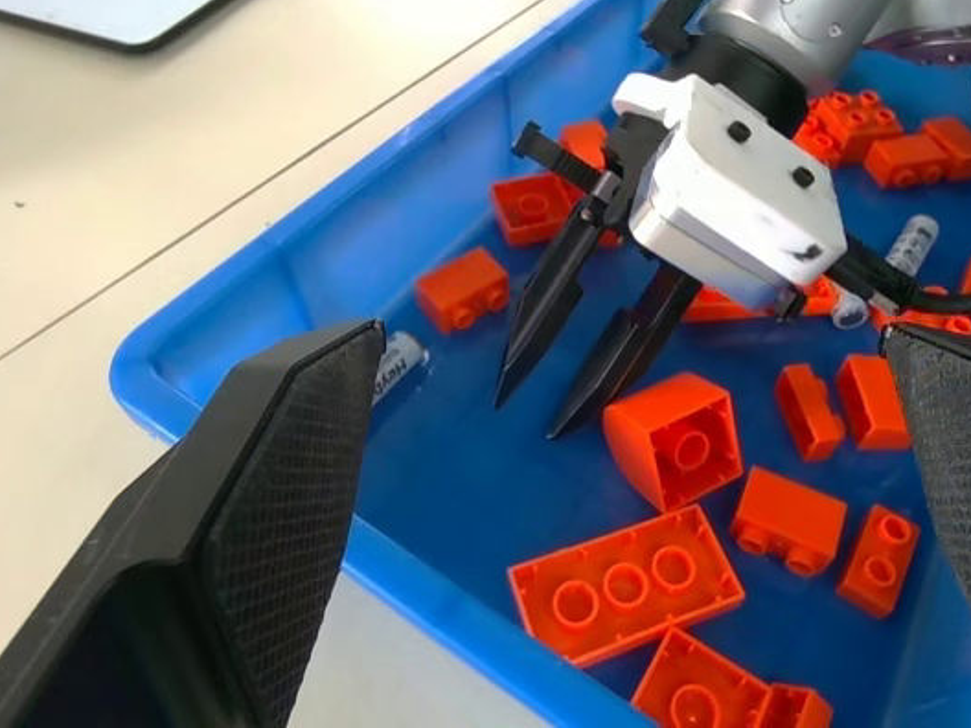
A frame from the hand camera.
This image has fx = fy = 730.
Between the battery at <909, 250> and the orange brick at <791, 521>, the one that lies farther from the camera is the battery.
The real-world width of the orange brick at <791, 521> is close to 2.9 centimetres.
The vector from the battery at <909, 250> to the orange brick at <791, 521> has a length of 13.3 centimetres.
